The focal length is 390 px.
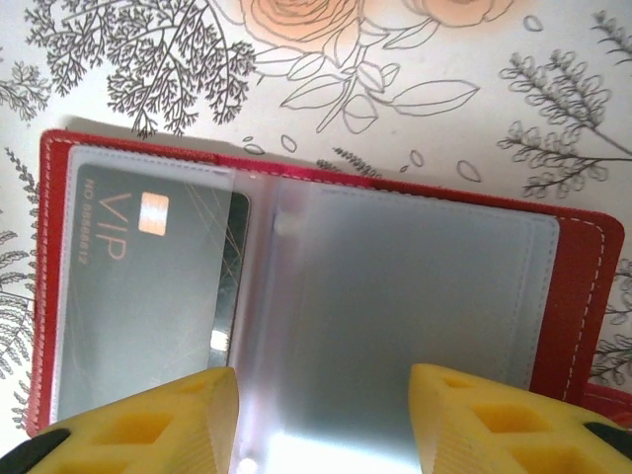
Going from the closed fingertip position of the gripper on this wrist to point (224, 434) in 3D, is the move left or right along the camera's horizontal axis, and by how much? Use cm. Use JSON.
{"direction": "left", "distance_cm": 2.2}

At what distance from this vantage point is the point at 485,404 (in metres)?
0.071

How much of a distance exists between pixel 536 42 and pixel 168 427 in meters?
0.113

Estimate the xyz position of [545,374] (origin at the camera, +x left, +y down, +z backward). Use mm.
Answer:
(-55, 33, -92)

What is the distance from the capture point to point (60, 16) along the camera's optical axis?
0.119 metres

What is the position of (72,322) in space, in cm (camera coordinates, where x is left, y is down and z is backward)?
(7.6, 2.7, -11.8)

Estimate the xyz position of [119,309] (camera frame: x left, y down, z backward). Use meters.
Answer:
(0.059, 0.022, -0.114)

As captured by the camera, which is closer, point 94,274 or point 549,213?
point 549,213

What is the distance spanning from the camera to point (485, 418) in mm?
71

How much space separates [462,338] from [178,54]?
11.0 centimetres

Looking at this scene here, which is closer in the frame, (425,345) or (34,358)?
(425,345)

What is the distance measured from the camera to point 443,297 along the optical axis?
0.302 feet

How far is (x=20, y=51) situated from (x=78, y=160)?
4.9 centimetres

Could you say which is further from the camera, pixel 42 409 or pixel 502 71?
pixel 42 409

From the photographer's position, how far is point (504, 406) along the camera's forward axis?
0.232ft

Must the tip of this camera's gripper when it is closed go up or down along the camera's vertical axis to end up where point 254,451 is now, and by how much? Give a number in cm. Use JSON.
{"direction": "down", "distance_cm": 2.7}

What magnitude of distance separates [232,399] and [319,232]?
0.045 meters

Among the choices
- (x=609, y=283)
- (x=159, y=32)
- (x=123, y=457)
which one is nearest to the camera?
(x=123, y=457)

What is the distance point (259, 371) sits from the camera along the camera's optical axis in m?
0.109

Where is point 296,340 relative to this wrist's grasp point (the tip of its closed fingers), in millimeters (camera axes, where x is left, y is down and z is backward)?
(7, -8, -11)

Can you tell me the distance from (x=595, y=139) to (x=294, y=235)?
2.97 inches

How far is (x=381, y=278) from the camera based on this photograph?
0.312 feet

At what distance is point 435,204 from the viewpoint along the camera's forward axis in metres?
0.091

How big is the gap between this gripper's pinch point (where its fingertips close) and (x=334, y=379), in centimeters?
1.0

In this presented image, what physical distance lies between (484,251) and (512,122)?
0.106ft

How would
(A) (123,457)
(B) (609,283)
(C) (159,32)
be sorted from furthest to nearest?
(C) (159,32) > (B) (609,283) > (A) (123,457)

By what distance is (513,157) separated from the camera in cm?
9.3
